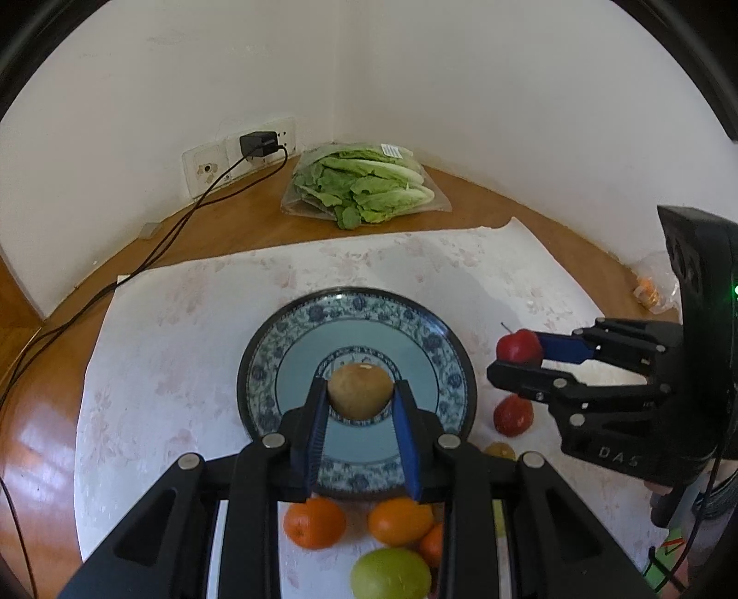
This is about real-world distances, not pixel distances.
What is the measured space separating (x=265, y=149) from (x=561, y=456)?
0.576 m

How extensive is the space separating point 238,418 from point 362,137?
2.184 ft

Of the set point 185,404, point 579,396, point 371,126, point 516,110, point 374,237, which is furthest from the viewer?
point 371,126

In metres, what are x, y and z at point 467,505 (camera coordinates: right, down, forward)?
(0.026, 0.044, 0.051)

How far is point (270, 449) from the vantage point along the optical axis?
0.074 metres

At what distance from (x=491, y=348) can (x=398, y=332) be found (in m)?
0.092

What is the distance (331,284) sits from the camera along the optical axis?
0.922 feet

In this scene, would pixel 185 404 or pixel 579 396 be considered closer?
pixel 579 396

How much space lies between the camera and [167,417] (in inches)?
6.86

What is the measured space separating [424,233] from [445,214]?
8.8 cm

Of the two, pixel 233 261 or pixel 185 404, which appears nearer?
pixel 185 404

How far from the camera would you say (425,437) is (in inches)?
3.21

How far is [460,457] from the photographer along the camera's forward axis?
69 millimetres

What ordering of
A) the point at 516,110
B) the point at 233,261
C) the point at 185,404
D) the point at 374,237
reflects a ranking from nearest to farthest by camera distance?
the point at 185,404, the point at 233,261, the point at 374,237, the point at 516,110

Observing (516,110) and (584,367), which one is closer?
(584,367)

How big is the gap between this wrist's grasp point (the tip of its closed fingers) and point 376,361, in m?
0.093

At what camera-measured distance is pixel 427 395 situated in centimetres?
20.4

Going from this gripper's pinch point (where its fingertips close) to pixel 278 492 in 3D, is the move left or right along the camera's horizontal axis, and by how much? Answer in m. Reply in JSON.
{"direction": "left", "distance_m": 0.022}

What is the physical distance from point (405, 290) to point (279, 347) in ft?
0.452

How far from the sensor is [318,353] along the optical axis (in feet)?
0.731

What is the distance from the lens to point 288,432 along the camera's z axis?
0.282 feet

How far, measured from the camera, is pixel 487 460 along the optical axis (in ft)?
0.234

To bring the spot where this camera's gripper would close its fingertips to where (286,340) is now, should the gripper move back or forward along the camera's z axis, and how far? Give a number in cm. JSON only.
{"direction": "forward", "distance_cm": 9.3}

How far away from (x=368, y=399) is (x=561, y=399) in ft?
0.300

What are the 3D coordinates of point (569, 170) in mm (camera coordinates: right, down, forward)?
(420, -288, 385)

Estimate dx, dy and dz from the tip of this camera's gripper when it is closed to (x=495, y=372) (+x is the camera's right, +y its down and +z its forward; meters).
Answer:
(0.080, -0.002, 0.016)

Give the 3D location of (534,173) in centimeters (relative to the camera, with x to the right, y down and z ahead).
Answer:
(36.0, -28.8, 43.8)
